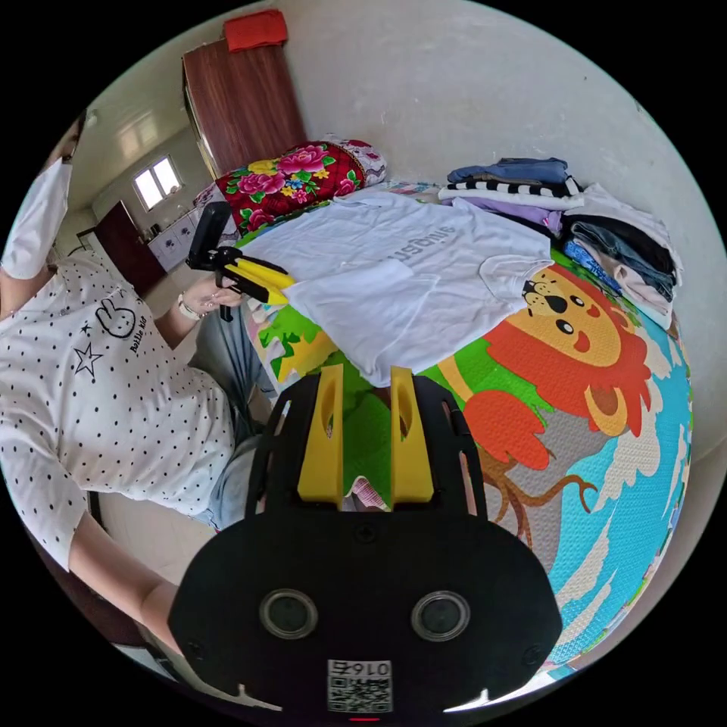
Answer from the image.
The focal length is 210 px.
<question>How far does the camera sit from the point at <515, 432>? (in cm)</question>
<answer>about 14.4 centimeters</answer>
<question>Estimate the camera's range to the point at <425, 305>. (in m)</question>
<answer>about 0.245 meters</answer>
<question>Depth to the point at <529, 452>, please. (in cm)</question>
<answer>about 13.2 centimeters</answer>
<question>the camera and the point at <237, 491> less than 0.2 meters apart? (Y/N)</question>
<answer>N</answer>
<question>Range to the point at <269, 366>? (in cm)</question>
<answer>about 24.2 centimeters</answer>
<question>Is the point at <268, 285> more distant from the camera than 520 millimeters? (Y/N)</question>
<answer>N</answer>
